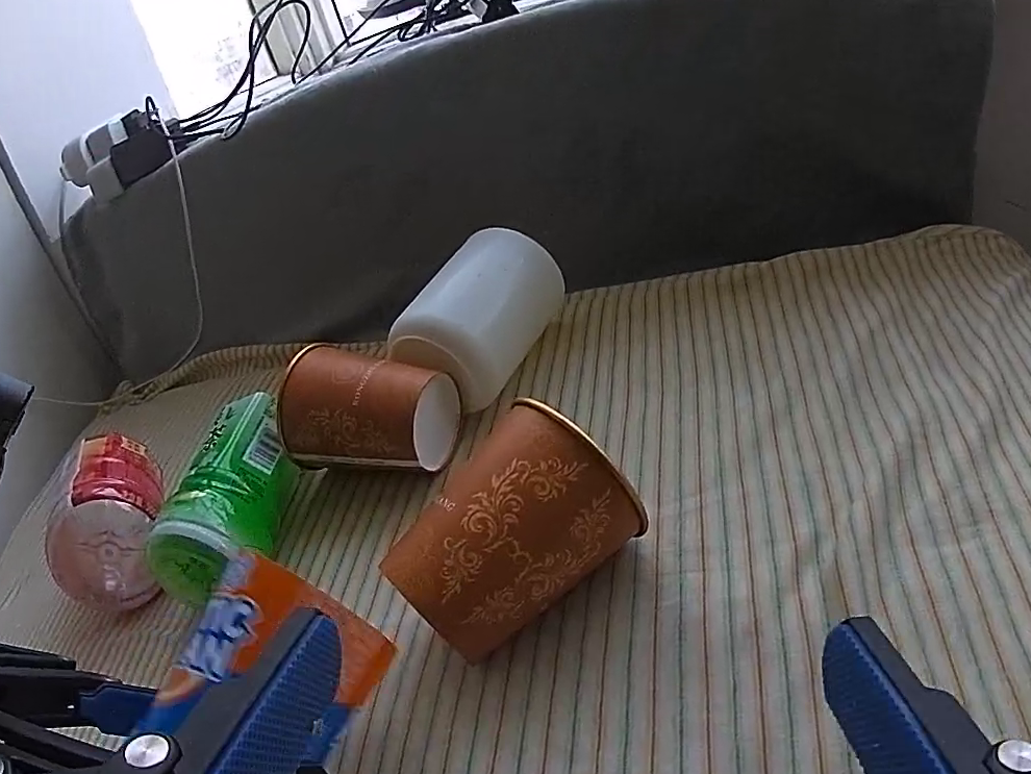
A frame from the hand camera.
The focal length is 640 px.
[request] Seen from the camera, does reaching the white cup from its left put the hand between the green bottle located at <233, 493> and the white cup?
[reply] yes
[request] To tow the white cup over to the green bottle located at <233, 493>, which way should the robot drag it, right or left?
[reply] left
